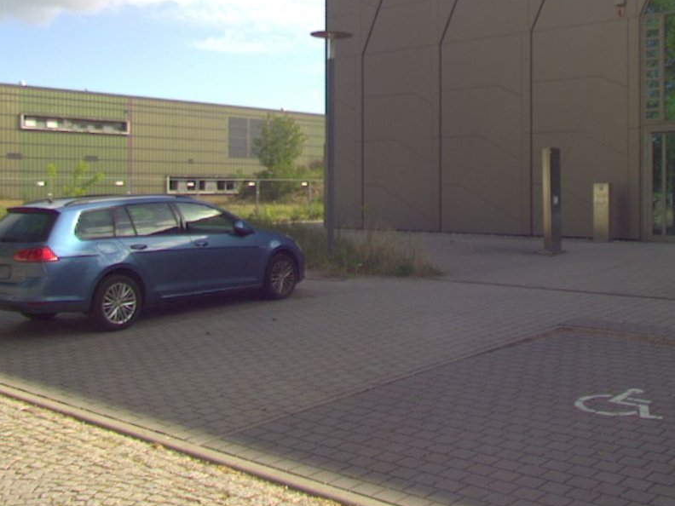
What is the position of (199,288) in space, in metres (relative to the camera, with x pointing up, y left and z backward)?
(-0.41, 1.66, -10.41)

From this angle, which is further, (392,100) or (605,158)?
(392,100)

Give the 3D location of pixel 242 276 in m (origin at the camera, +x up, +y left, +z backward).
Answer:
(-0.28, 1.21, -11.09)

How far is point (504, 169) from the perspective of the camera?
68.5 feet

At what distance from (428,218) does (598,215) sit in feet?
17.4

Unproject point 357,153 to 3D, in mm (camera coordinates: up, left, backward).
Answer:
(2766, -589, -24103)

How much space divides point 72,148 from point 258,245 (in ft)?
234

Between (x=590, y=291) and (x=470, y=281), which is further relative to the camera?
(x=470, y=281)

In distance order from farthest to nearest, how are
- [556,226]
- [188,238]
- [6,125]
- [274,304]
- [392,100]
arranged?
[6,125] > [392,100] > [556,226] > [274,304] > [188,238]

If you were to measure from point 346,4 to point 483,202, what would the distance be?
7.31 m

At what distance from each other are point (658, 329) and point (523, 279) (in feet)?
14.0

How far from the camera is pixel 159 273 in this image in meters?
10.0

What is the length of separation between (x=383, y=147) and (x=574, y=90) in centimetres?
590

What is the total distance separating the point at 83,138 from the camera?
259 ft

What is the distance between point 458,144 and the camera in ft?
71.6

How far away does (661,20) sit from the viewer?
17968 mm

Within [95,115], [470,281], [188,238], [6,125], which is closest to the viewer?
[188,238]

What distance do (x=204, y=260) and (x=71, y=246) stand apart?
181 cm

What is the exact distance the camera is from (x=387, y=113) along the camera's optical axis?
921 inches

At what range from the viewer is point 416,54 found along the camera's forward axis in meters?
22.5

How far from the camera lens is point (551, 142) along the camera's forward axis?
65.4ft

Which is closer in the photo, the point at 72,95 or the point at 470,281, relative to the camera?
the point at 470,281

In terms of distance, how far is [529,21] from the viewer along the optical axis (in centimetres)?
2018
